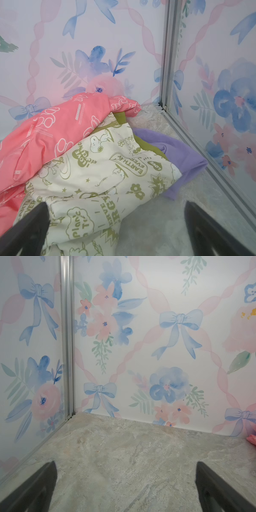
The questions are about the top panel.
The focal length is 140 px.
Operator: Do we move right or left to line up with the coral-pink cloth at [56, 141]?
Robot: Left.
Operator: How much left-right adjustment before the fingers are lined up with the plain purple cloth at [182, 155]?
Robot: Right 15.9 cm.
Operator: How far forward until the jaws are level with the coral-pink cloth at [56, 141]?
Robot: About 17.8 cm.
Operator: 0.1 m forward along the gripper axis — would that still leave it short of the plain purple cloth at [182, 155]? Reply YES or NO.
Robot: YES.
